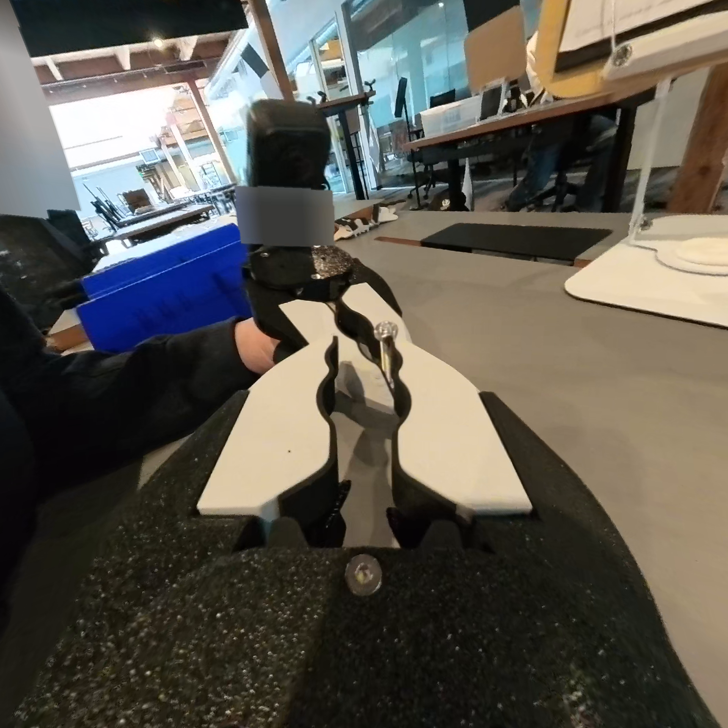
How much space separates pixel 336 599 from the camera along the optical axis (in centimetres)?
4.6

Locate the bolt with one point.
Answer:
(387,354)

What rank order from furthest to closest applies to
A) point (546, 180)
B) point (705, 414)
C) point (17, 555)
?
point (546, 180) → point (17, 555) → point (705, 414)

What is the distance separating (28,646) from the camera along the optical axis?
0.159 meters

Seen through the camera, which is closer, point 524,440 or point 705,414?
point 524,440

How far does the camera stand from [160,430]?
0.826ft

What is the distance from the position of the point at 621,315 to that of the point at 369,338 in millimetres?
220

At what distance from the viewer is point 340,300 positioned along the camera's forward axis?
0.645 feet

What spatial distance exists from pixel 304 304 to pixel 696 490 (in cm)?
21.9

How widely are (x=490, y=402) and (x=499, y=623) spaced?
5.6 centimetres

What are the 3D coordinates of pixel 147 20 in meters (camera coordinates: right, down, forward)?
(-2.491, -3.958, 3.517)

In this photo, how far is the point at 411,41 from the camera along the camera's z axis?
3943 mm

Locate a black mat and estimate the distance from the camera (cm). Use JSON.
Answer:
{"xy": [512, 240], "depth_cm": 43.9}

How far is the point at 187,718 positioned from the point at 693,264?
1.342 ft

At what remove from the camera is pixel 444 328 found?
30.0 centimetres

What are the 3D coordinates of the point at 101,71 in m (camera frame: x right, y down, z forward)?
(-4.111, -4.573, 4.775)

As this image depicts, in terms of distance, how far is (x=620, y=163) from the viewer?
4.751ft

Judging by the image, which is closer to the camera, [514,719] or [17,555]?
[514,719]

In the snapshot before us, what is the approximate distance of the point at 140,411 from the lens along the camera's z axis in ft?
0.799
